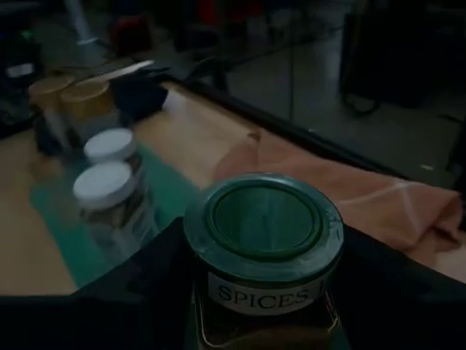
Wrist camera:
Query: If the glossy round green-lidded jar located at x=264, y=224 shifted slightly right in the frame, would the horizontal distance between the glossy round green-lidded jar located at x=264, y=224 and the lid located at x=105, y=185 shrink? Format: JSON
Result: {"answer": "no"}
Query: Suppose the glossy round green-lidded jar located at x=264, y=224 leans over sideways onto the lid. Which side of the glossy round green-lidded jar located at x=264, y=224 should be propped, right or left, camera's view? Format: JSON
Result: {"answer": "left"}
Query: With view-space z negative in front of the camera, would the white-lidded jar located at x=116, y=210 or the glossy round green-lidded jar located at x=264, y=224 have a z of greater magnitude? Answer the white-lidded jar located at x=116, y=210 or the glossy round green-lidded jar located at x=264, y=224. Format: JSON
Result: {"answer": "the white-lidded jar"}
